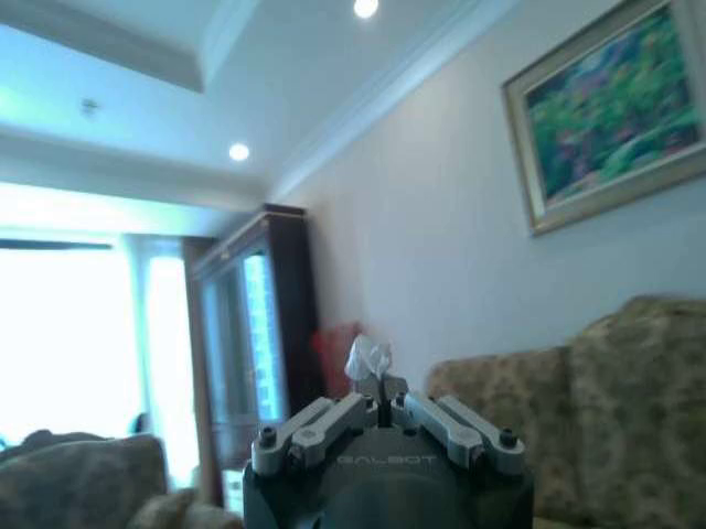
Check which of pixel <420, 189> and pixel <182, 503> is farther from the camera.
pixel <420, 189>
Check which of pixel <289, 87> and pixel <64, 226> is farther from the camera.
pixel <64, 226>
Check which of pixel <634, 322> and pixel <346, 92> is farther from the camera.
pixel <346, 92>
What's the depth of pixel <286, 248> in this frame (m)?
3.0 meters
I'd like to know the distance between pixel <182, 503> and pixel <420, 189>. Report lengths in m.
1.8 meters
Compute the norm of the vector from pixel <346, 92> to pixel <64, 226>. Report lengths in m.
2.7 meters
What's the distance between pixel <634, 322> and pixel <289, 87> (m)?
2.3 meters
